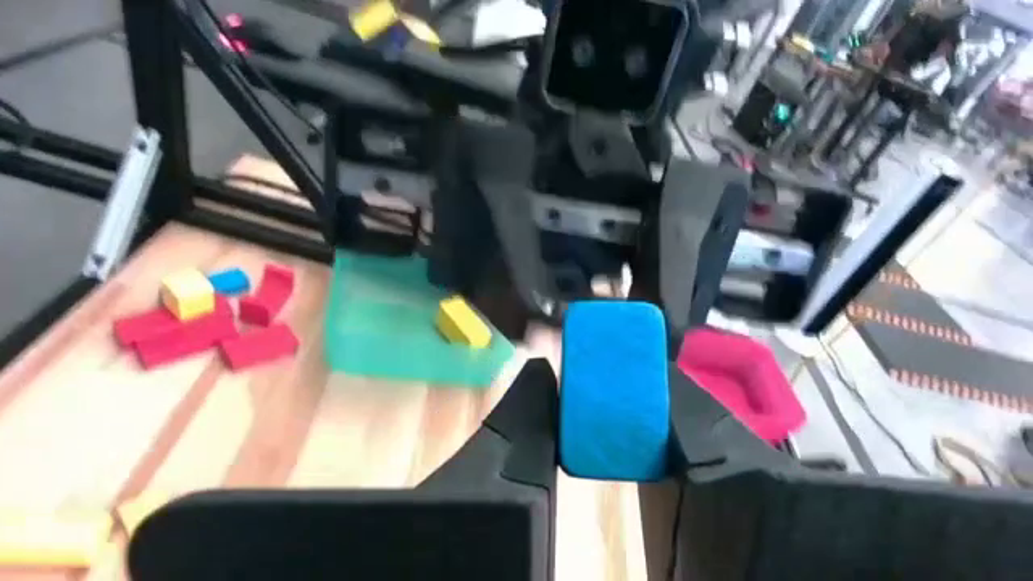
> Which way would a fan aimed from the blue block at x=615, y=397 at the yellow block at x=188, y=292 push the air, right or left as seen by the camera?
left
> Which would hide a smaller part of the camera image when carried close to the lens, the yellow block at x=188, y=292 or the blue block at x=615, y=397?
the blue block
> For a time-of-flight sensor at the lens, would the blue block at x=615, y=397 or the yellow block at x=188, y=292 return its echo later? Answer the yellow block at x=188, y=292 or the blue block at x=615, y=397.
the yellow block
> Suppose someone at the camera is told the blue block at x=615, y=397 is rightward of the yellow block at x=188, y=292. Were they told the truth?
yes
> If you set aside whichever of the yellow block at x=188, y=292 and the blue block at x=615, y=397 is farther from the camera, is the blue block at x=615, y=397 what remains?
yes
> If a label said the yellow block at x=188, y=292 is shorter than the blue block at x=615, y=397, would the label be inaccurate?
yes
